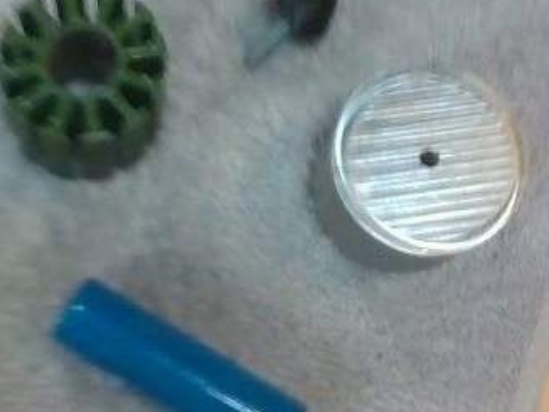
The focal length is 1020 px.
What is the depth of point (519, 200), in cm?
27.0
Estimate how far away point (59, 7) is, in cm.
23.6
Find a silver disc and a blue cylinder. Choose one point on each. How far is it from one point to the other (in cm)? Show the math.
Silver disc: at (426, 162), depth ≈ 24.3 cm
Blue cylinder: at (179, 374), depth ≈ 23.5 cm
Offset across the image ≈ 7.6 cm
Depth offset = 24.3 − 23.5 = 0.8 cm
Straight-line distance = √(offset across the image² + depth offset²) = √(7.6² + 0.8²) = 7.6 cm
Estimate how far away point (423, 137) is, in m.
0.245
